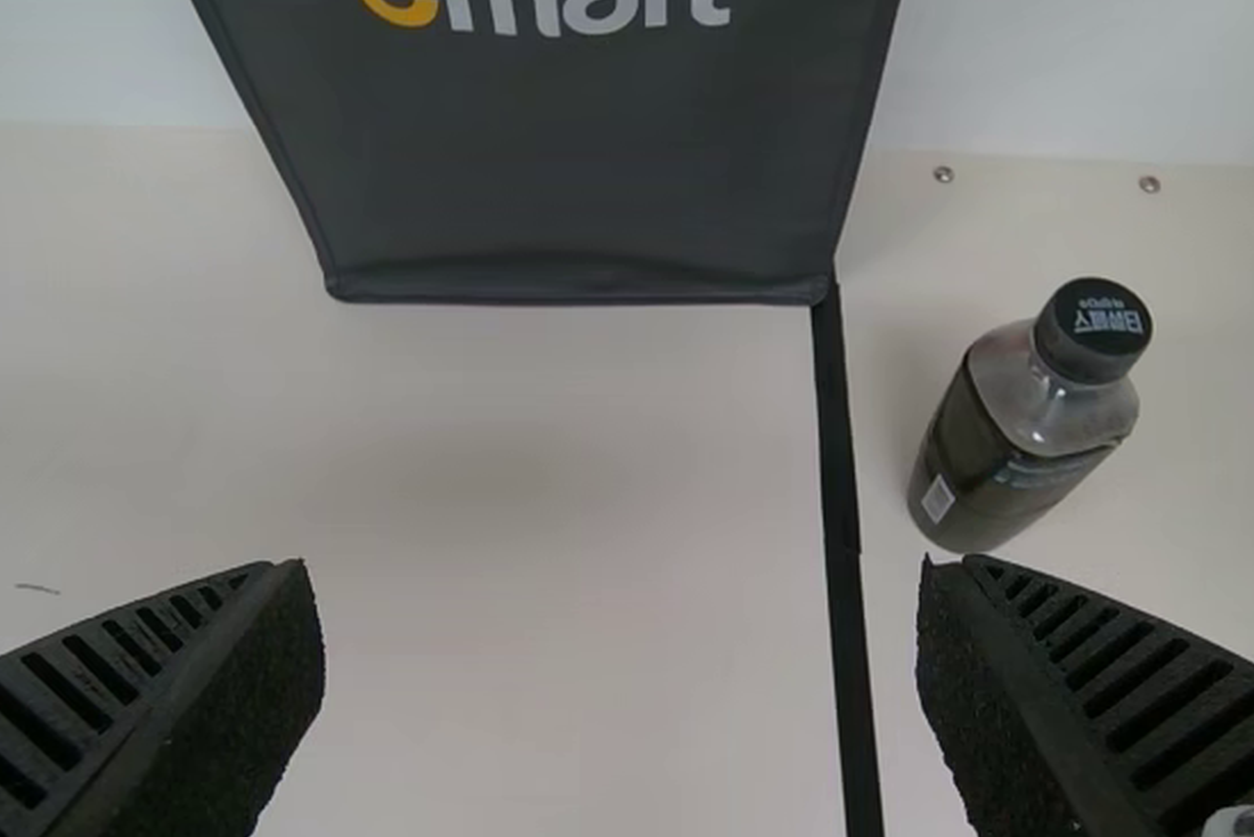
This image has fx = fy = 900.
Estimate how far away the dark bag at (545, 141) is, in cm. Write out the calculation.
Physical span ≈ 28.9 cm
Edge pixels: (265, 141), (862, 141)
Span in pixels = 862 − 265 = 597 px
Distance from the camera = focal length × physical span / span in pixels = 900 × 28.9 / 597 = 43.6 cm
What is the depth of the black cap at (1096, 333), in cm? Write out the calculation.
Physical span ≈ 3.9 cm
Edge pixels: (1049, 302), (1136, 360)
Span in pixels = √((1136 − 1049)² + (360 − 302)²) = 105 px
Distance from the camera = focal length × physical span / span in pixels = 900 × 3.9 / 105 = 33.4 cm
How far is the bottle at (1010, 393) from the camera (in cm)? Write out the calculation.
Physical span ≈ 7.2 cm
Edge pixels: (970, 350), (1086, 473)
Span in pixels = √((1086 − 970)² + (473 − 350)²) = 169 px
Distance from the camera = focal length × physical span / span in pixels = 900 × 7.2 / 169 = 38.3 cm
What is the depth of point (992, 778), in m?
0.092
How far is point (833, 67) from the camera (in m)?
0.393
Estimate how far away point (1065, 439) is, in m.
0.365
